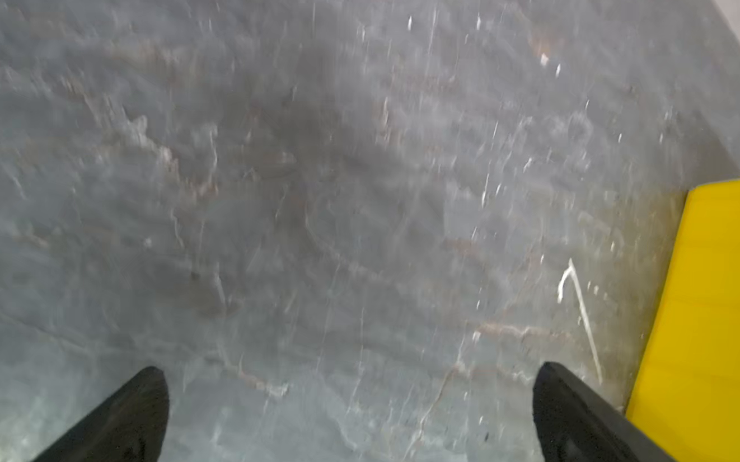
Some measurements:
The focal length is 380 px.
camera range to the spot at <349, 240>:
0.179 m
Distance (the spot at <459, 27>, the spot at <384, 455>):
0.222 m
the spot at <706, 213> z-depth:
0.290 m
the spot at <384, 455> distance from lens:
0.178 m
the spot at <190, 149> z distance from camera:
0.149 m
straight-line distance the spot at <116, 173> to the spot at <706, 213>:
0.376 m
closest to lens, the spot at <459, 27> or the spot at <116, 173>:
the spot at <116, 173>
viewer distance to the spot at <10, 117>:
0.122 m
